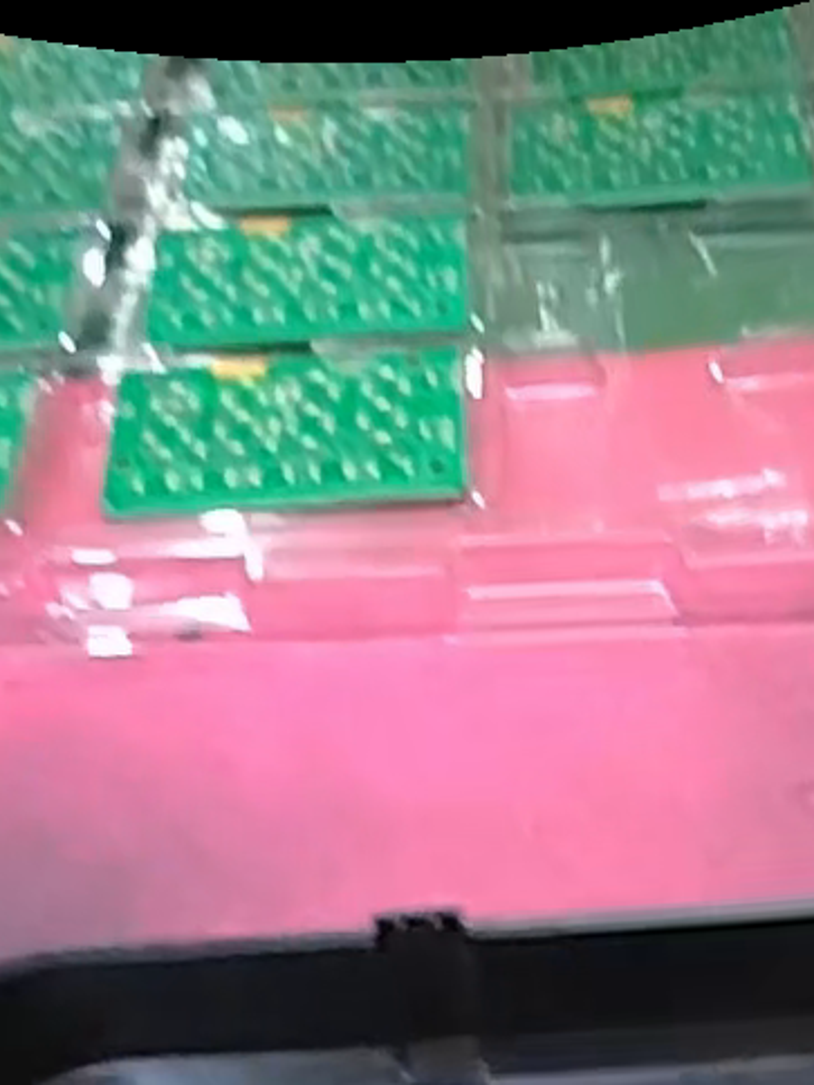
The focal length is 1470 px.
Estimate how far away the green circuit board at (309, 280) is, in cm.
43.1
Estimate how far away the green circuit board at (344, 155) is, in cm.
48.3
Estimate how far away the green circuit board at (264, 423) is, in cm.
38.3
